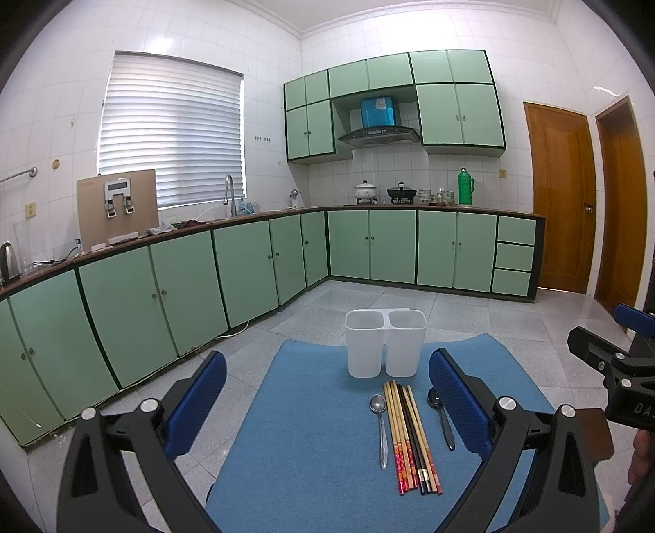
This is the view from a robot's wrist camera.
* **pixel of the black spoon:** (441, 416)
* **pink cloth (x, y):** pink cloth not found
* **the spot at pixel (450, 179) distance to camera:** 225.7 centimeters
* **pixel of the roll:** no roll in this image
* **blue mat pixel:** (311, 459)
* **the white two-compartment holder seen at (380, 340) / the spot at pixel (481, 420) distance:** 38.4 centimeters
